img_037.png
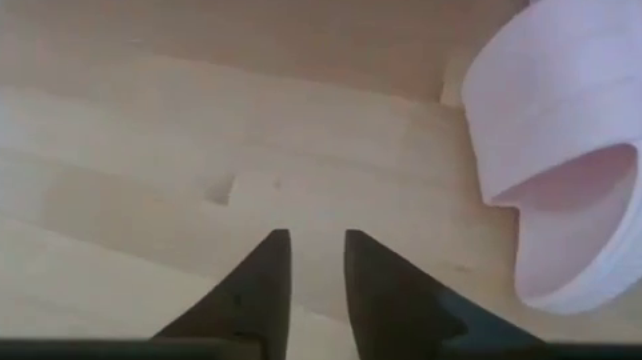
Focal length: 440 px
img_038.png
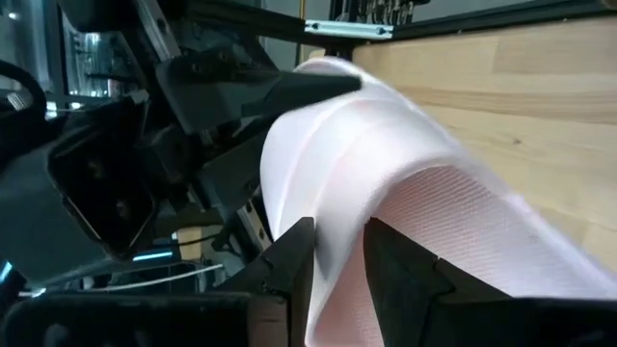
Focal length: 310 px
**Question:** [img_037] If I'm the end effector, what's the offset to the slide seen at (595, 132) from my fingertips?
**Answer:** 11.6 centimeters right, 0.9 centimeters up, 7.1 centimeters forward.

